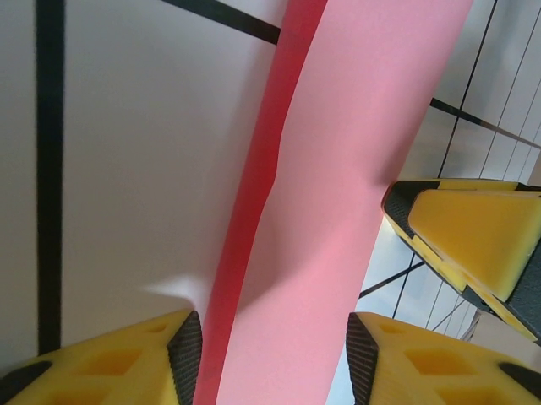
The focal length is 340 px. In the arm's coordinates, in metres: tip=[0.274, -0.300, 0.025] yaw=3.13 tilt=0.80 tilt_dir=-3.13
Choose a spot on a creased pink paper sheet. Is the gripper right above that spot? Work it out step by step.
Creased pink paper sheet: at (378, 54)
Where the gripper would land: (237, 299)
Gap right in the image ≈ 0.065 m
Gap up in the image ≈ 0.069 m
Image right, in the arm's axes = (cos(yaw), sin(yaw)) = (cos(3.13), sin(3.13)) = (-1.000, 0.012)
Image up, in the arm's axes = (-sin(yaw), cos(yaw)) = (-0.012, -1.000)
Move = gap right × image right + gap up × image up = 0.065 × (-1.000, 0.012) + 0.069 × (-0.012, -1.000) = (-0.066, -0.068) m
Goal = tip + move = (0.274, -0.300) + (-0.066, -0.068) = (0.208, -0.368) m
Distance to move = √((-0.066)² + (-0.068)²) = 0.095 m
Lined up (within 0.02 m)? 0.095 ≥ 0.02, so no
